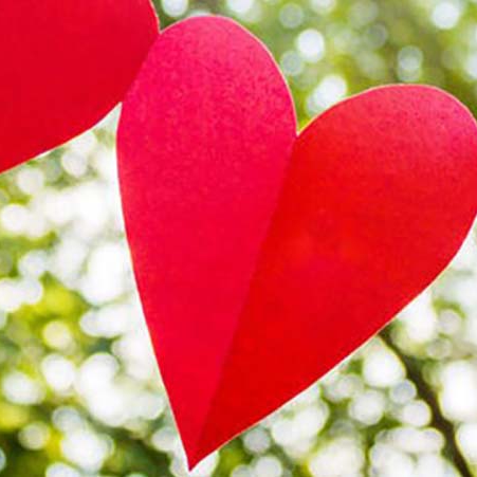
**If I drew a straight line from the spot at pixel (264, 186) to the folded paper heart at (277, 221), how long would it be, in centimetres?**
about 1.1 centimetres

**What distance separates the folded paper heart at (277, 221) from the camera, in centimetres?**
about 52.1 centimetres

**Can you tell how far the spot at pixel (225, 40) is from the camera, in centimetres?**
about 52.3 centimetres

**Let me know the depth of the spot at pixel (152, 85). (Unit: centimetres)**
about 52.1 centimetres

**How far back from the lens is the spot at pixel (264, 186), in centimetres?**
about 52.1 centimetres

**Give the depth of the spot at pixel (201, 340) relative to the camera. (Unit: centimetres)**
about 51.7 centimetres

